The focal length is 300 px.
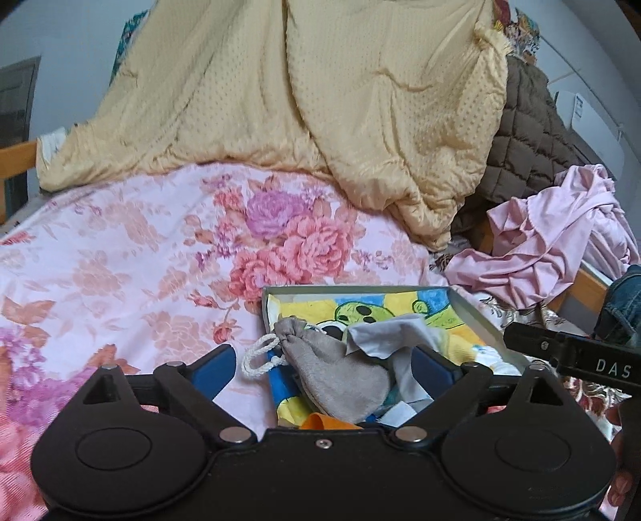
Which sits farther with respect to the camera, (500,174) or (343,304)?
(500,174)

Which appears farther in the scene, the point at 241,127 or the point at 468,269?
the point at 241,127

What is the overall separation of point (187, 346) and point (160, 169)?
428mm

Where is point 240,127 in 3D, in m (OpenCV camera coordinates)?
(-0.196, -0.347, 0.621)

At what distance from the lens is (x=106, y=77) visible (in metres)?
0.724

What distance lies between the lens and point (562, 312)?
48.5cm

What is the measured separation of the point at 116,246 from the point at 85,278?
0.094 m

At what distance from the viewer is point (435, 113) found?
0.715m

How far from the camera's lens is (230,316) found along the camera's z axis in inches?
15.70

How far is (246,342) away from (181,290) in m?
0.118

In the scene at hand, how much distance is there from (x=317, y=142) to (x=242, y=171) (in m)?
0.201

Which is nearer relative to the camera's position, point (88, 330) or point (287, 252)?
point (88, 330)

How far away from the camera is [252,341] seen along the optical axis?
1.204ft

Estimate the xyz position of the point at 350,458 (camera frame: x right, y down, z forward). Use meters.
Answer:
(0.005, 0.037, 0.053)

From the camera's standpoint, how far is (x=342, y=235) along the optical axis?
1.993ft

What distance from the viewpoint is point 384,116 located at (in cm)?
79.7

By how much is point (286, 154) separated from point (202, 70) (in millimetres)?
381

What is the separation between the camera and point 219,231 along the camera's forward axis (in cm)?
50.4

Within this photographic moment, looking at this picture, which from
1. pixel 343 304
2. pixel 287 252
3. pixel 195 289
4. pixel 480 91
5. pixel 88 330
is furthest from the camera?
pixel 480 91

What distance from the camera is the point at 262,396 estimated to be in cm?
29.4

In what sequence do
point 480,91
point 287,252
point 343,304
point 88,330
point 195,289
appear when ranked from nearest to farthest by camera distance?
point 88,330, point 195,289, point 343,304, point 287,252, point 480,91

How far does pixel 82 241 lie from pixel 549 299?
0.788 metres

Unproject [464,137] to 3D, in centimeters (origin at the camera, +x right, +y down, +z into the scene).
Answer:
(35.4, -35.0, 64.0)
